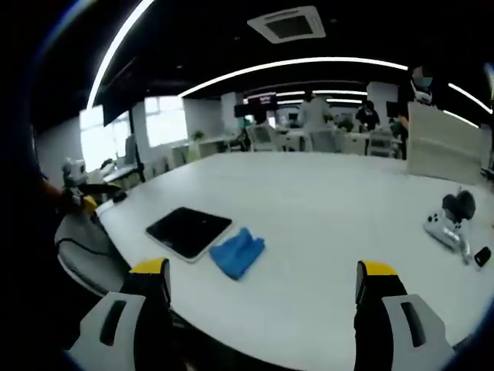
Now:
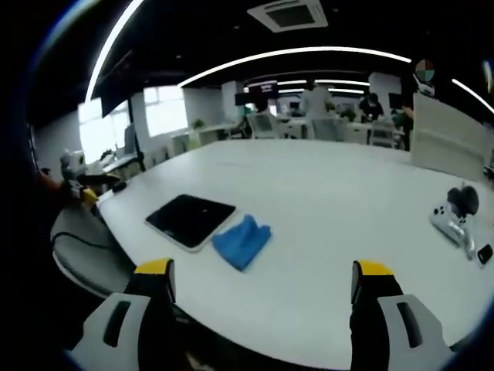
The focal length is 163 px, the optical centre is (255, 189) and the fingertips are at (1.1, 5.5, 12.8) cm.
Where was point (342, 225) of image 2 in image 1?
[336, 235]
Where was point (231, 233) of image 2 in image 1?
[228, 245]
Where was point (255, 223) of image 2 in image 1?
[250, 236]
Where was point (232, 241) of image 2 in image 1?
[229, 252]
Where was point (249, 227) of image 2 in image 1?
[245, 239]
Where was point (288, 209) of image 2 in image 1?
[283, 221]
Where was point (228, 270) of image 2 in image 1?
[224, 280]
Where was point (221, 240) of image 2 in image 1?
[218, 251]
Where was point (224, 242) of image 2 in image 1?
[221, 253]
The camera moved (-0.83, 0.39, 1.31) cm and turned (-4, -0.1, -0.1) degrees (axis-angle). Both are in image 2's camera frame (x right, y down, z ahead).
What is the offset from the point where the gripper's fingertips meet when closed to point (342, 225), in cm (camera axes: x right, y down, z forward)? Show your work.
Match in image 1: (336, 235)
Lens distortion: too large to triangulate
Depth ~ 29.6 cm
Right of the camera ~ 17.8 cm
Down from the camera ~ 7.4 cm
Offset = (right, down, depth) - fingertips = (17.8, 7.4, 29.6) - (1.1, 5.5, 12.8) = (16.7, 1.9, 16.8) cm
Between the fingers? no
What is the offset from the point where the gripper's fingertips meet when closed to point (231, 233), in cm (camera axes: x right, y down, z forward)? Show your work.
Match in image 1: (228, 245)
Lens distortion: small
Without the rotation = (228, 245) rotated by (4, 0.1, 0.1) degrees = (229, 232)
Disparity in x = 229 - 231 = -2 px, too small to triangulate
Depth ~ 29.8 cm
Right of the camera ~ -4.4 cm
Down from the camera ~ 8.4 cm
Offset = (right, down, depth) - fingertips = (-4.4, 8.4, 29.8) - (1.1, 5.5, 12.8) = (-5.5, 2.9, 17.0) cm
Between the fingers? no
